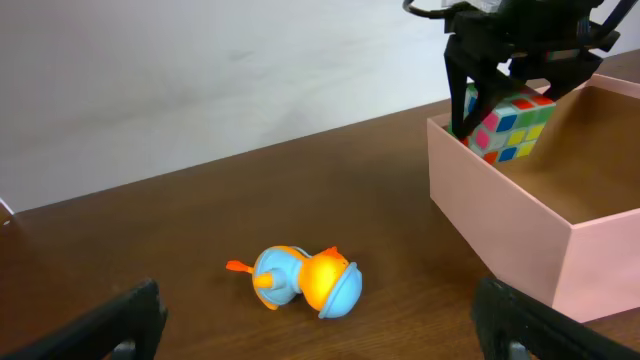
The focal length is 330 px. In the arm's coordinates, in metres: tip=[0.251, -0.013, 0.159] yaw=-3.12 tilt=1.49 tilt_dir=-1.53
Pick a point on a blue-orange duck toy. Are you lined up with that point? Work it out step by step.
Blue-orange duck toy: pixel (290, 273)
Spot straight below the gripper: below the image
Offset right in the image ≈ -0.053 m
Offset up in the image ≈ 0.132 m
Image right, in the arm's axes = (cos(yaw), sin(yaw)) = (cos(-3.12), sin(-3.12)) = (-1.000, -0.022)
Image up, in the arm's axes = (-sin(yaw), cos(yaw)) = (0.022, -1.000)
Move = offset right * image right + offset up * image up = -0.053 * (-1.000, -0.022) + 0.132 * (0.022, -1.000) = (0.056, -0.131) m
New position = tip + move = (0.251, -0.013) + (0.056, -0.131) = (0.307, -0.144) m
Distance to move = sqrt(0.056^2 + (-0.131)^2) = 0.142 m
Lined up (within 0.02 m)? 0.142 >= 0.02, so no
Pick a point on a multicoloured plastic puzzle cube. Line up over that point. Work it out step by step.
Multicoloured plastic puzzle cube: pixel (503, 139)
Spot straight below the gripper: below the image
Offset right in the image ≈ 0.150 m
Offset up in the image ≈ 0.200 m
Image right, in the arm's axes = (cos(yaw), sin(yaw)) = (cos(-3.12), sin(-3.12)) = (-1.000, -0.022)
Image up, in the arm's axes = (-sin(yaw), cos(yaw)) = (0.022, -1.000)
Move = offset right * image right + offset up * image up = 0.150 * (-1.000, -0.022) + 0.200 * (0.022, -1.000) = (-0.146, -0.203) m
New position = tip + move = (0.251, -0.013) + (-0.146, -0.203) = (0.105, -0.216) m
Distance to move = sqrt((-0.146)^2 + (-0.203)^2) = 0.250 m
Already lined up (within 0.02 m)? 0.250 >= 0.02, so no
